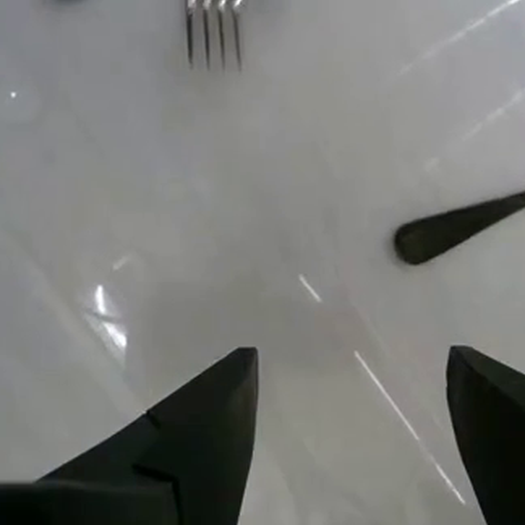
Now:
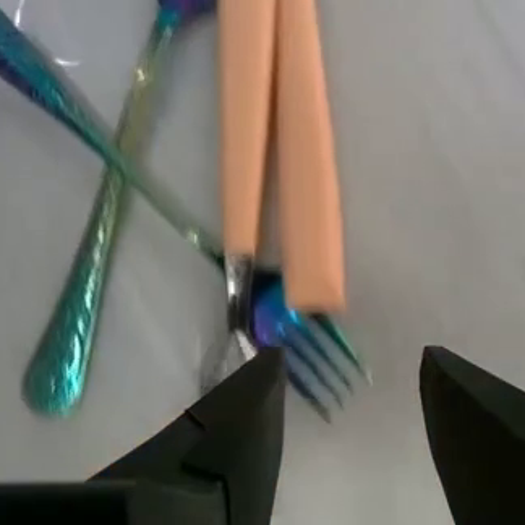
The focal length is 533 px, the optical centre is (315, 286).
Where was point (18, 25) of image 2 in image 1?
out of view
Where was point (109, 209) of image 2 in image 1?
out of view
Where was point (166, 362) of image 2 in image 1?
out of view
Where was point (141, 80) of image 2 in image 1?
out of view
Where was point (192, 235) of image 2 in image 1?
out of view
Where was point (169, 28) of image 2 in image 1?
out of view
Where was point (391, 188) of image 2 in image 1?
out of view
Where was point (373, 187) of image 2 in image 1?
out of view
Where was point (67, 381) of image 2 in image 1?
out of view
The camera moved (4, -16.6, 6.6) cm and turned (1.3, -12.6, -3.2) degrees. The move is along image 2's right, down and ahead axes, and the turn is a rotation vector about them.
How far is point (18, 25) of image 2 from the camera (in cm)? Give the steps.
Same point in image 1: out of view, so can't triangulate
Estimated depth ≈ 18.4 cm
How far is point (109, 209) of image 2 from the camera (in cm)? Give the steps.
Same point in image 1: out of view, so can't triangulate
Estimated depth ≈ 17.9 cm
